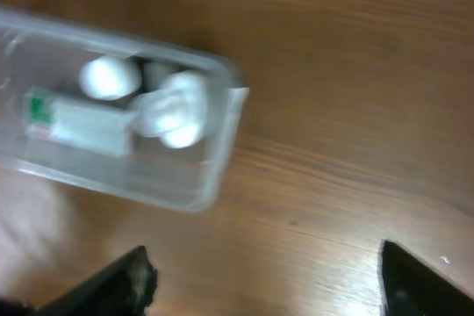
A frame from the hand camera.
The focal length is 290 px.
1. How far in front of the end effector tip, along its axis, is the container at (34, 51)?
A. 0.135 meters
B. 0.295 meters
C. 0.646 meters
B. 0.295 meters
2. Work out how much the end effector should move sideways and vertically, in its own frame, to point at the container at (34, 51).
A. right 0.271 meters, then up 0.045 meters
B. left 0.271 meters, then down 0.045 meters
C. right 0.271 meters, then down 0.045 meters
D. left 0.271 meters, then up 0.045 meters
D. left 0.271 meters, then up 0.045 meters
